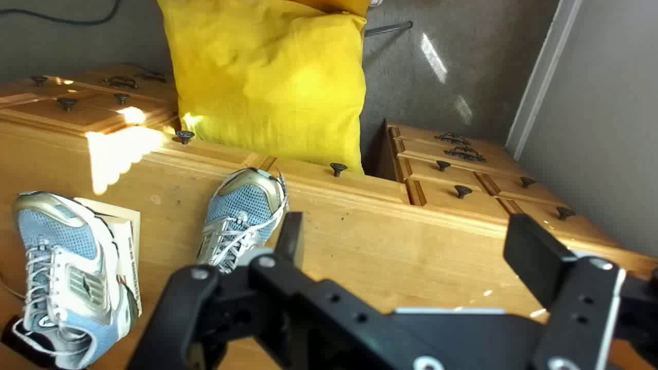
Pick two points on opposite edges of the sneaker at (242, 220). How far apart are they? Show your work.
Physical size ≈ 9.8 cm
Endpoints: (210, 201), (270, 236)
Size in pixels = sqrt((270 - 210)^2 + (236 - 201)^2) = 69 px
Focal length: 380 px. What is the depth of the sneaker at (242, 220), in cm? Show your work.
Depth = focal length * physical size / size in pixels = 380 * 9.8 / 69 = 54.0 cm
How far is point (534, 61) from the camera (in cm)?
115.6
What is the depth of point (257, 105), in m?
0.74
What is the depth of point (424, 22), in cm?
113.5
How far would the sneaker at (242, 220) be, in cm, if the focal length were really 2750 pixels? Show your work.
Depth = focal length * physical size / size in pixels = 2750 * 9.8 / 69 = 390.6 cm
